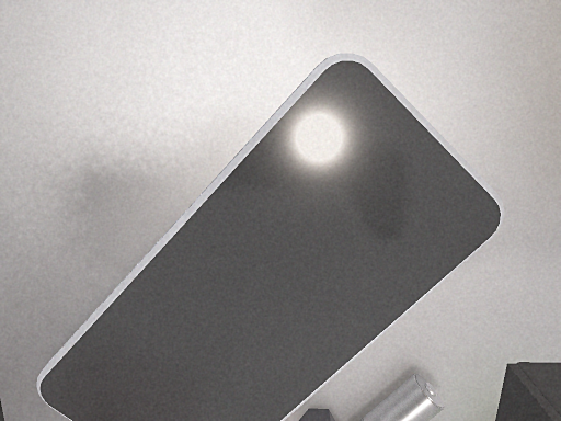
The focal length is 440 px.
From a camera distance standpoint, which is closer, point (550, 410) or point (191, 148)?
point (550, 410)

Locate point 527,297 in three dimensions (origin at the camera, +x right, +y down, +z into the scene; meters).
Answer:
(0.085, 0.030, 0.152)

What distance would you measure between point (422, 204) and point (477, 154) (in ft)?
0.079

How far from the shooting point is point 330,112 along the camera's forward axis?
124 mm

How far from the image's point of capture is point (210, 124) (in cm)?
13.3

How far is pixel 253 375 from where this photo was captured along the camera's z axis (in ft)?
0.495

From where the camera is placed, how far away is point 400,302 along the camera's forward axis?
0.468 feet

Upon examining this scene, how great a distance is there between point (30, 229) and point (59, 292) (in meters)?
0.023

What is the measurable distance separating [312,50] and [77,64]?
0.068 m

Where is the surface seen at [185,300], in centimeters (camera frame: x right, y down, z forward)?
(-3.0, 2.9, 14.2)

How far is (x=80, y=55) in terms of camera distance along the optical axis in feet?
0.416

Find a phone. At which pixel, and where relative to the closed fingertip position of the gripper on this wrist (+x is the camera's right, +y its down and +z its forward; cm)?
(283, 262), offset (0.6, -2.1, 5.2)

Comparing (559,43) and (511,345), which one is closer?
(559,43)

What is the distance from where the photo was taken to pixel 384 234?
0.444ft

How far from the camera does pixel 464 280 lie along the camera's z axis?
0.491 ft

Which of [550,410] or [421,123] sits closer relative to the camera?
[550,410]

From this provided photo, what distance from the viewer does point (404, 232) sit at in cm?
13.5

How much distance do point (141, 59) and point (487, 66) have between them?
0.100m
